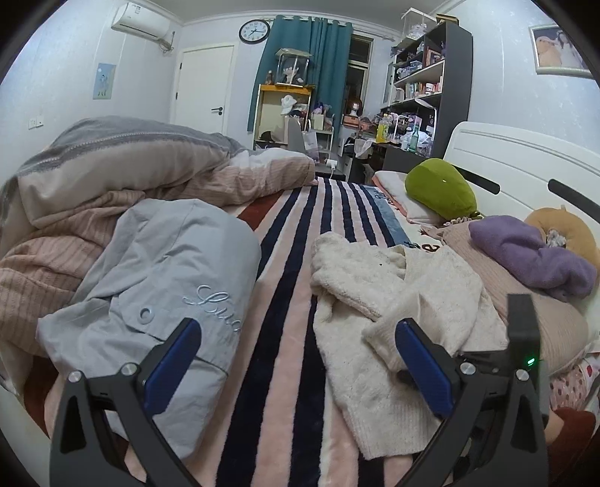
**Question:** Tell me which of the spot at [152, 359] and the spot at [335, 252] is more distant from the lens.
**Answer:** I think the spot at [335, 252].

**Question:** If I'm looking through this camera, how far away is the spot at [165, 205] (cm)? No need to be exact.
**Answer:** Around 34 cm.

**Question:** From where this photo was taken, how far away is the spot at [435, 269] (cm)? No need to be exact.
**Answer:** 50 cm from the camera.

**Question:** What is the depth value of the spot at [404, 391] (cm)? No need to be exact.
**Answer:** Approximately 21 cm.

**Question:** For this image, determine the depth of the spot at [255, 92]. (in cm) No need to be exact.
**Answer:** Close to 238 cm.

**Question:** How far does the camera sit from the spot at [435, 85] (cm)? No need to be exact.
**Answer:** Roughly 116 cm.

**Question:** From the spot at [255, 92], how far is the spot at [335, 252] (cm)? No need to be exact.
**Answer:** Approximately 289 cm.

